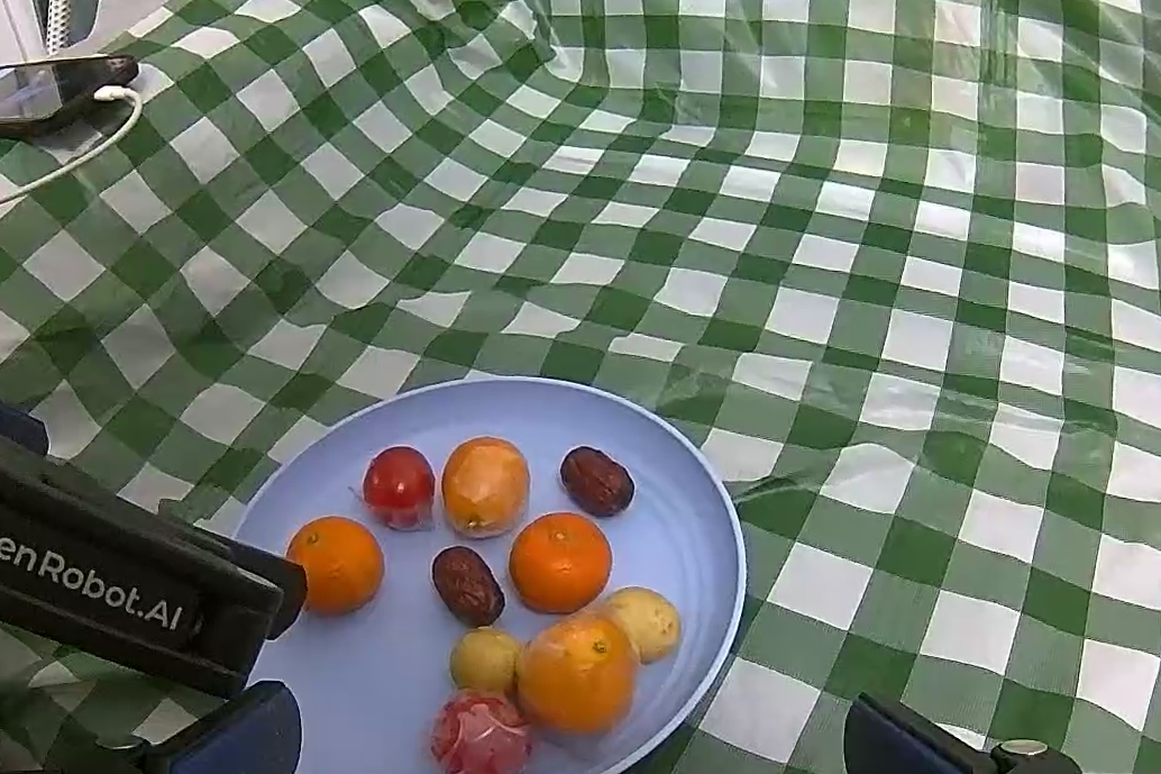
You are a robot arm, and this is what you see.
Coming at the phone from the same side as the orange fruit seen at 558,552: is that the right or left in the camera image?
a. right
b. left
a
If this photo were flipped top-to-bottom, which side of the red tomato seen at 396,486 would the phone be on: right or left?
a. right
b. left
b
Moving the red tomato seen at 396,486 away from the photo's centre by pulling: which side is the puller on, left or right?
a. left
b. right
a
